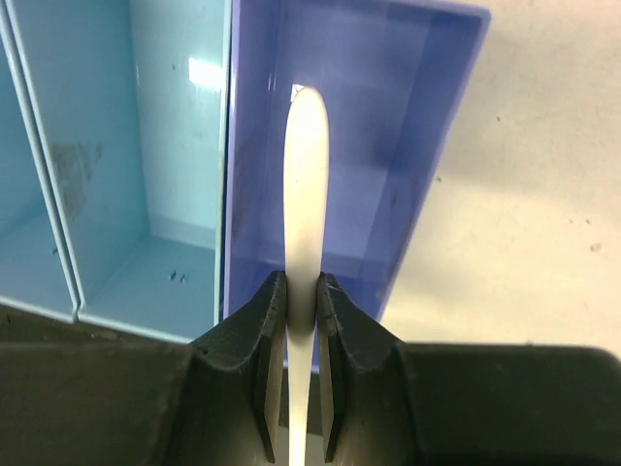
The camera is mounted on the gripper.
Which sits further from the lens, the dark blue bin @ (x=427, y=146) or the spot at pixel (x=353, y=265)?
the spot at pixel (x=353, y=265)

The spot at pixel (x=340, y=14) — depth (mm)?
169 mm

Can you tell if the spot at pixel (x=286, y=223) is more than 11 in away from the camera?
no

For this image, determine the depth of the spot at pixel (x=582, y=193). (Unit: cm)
20 cm

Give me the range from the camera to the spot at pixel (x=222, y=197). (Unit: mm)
150 mm

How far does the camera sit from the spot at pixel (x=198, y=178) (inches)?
9 in

